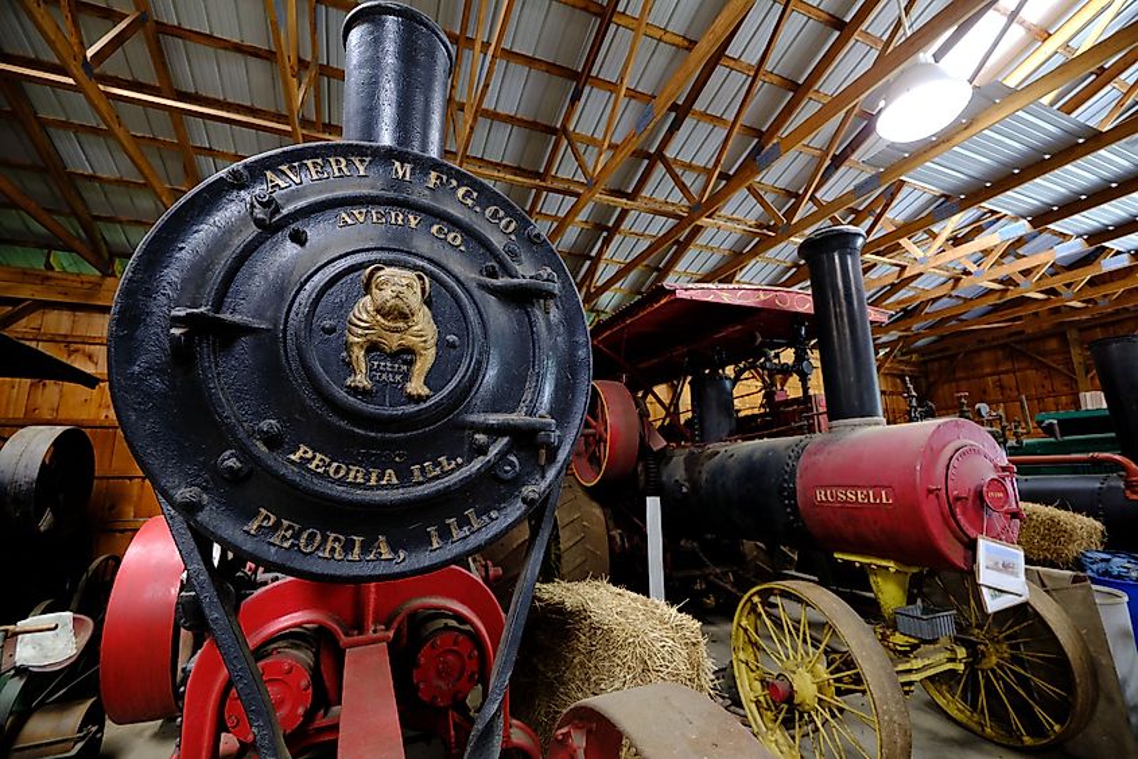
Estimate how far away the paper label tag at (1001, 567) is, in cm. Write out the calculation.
Edges: (979, 538), (1024, 598)
True size ≈ 32.9 cm
Size in pixels = sqrt((1024 - 979)^2 + (598 - 538)^2) = 75 px
Focal length ≈ 510 px
Distance from the camera = focal length * true size / size in pixels = 510 * 32.9 / 75 = 223.7 cm
